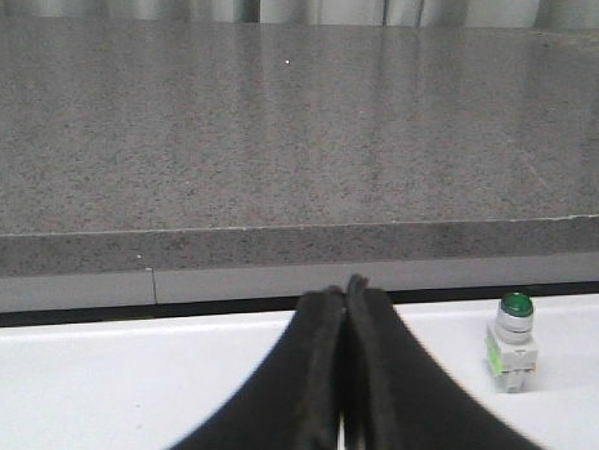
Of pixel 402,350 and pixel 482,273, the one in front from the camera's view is pixel 402,350.
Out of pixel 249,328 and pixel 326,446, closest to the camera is pixel 326,446.
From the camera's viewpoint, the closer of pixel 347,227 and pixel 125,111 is pixel 347,227.
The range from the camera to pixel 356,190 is 59 cm.
